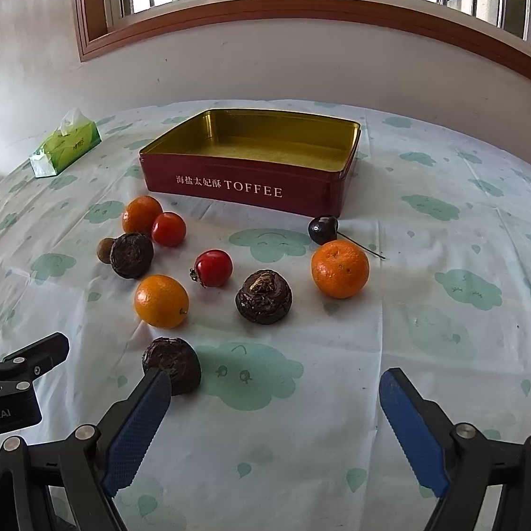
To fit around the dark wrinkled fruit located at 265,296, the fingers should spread 0.035m.
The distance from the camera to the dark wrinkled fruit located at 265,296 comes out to 0.188m.
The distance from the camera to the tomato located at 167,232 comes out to 0.235m.
